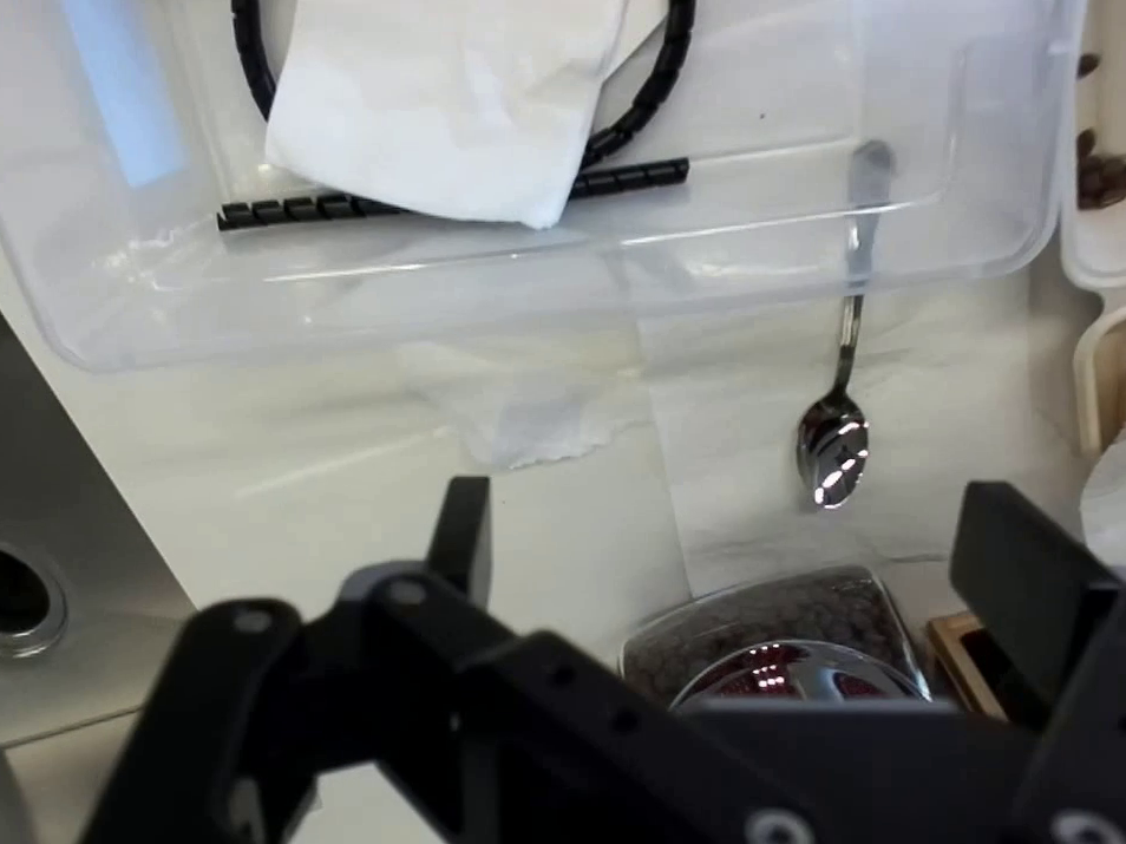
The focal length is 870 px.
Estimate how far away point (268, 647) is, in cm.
10.2
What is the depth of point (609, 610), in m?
0.479
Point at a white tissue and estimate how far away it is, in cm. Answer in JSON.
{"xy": [457, 106], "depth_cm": 34.8}
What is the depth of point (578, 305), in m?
0.398
